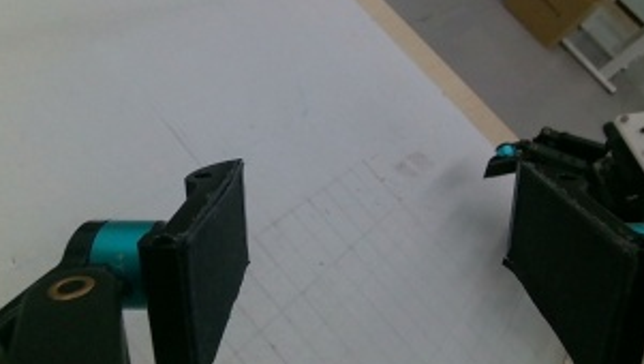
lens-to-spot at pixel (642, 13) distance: 336.9 cm
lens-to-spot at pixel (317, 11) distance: 50.8 cm
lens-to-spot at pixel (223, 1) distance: 43.3 cm
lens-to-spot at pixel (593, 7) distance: 269.9 cm
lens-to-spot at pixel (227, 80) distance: 37.9 cm
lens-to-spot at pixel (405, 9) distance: 216.5 cm
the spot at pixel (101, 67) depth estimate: 32.4 cm
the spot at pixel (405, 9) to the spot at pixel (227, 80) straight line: 198.8 cm
